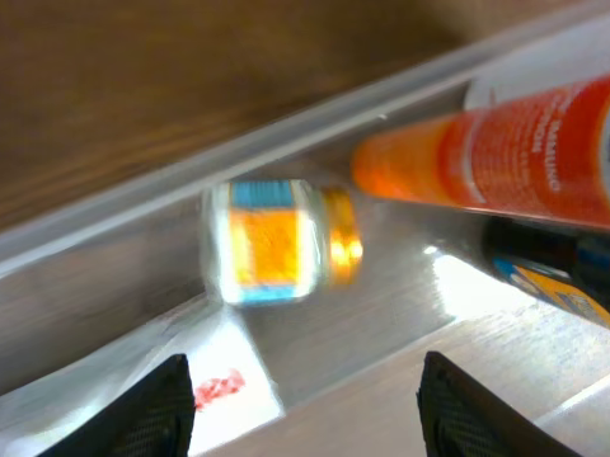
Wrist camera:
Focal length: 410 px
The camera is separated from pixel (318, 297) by 190 millimeters.
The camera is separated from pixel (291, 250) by 137 millimeters.
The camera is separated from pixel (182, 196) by 170 millimeters.
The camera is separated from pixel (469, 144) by 106 millimeters.
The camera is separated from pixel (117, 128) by 161 millimeters.
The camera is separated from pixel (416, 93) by 185 millimeters.
